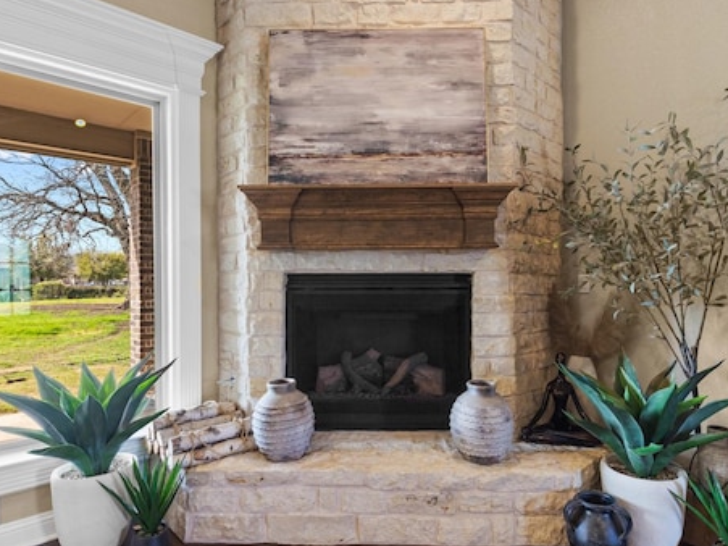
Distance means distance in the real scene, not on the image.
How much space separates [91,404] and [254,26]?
193cm

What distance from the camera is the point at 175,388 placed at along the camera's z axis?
2537 millimetres

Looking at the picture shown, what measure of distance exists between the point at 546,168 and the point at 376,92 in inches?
39.7

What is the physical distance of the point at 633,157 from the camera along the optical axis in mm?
2410

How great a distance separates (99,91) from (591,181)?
2.64 metres

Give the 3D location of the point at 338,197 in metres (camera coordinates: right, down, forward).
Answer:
(-0.12, -0.36, 2.27)

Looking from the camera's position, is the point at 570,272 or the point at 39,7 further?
the point at 570,272

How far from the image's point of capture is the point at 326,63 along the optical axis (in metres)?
2.35

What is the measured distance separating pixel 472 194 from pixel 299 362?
4.03ft

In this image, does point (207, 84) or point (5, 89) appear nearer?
point (5, 89)

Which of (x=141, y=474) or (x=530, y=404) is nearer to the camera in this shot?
(x=141, y=474)

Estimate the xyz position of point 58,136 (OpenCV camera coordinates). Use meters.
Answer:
(-1.48, -0.66, 2.35)

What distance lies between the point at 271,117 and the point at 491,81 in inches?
44.1

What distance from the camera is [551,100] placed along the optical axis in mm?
2592

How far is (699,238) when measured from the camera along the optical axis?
2.13 meters

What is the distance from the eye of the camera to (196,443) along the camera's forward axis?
2110mm

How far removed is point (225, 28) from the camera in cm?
261

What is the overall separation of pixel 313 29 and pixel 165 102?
0.89m

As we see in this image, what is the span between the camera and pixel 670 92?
2308mm

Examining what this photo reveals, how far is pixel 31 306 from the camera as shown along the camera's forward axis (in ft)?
7.38

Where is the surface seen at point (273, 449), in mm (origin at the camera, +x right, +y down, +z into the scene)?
(-390, 773, 2039)
